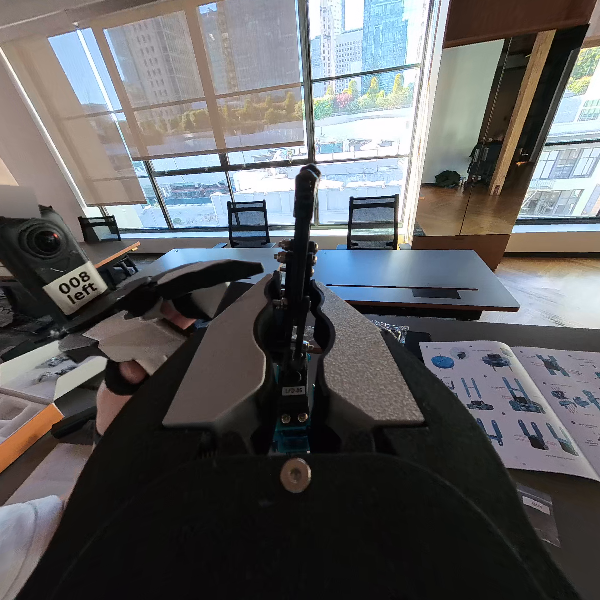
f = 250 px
**I wonder if the spot at (24, 402) is further away from the camera than the spot at (476, 179).
[a] Yes [b] No**
[b] No

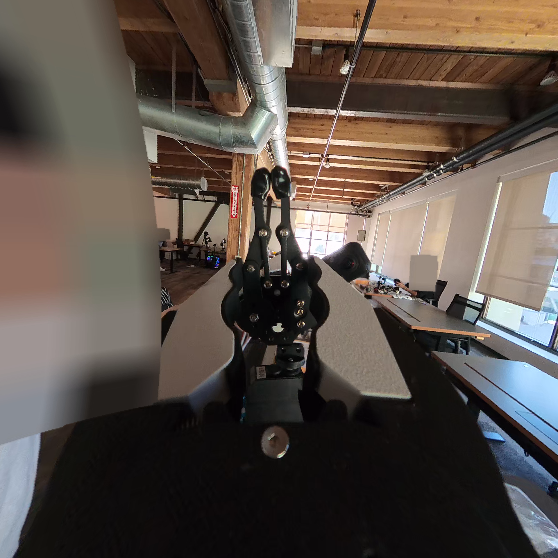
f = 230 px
**I wonder if the spot at (158, 91) is further away from the camera than the spot at (209, 77).
[a] Yes [b] No**
[a] Yes

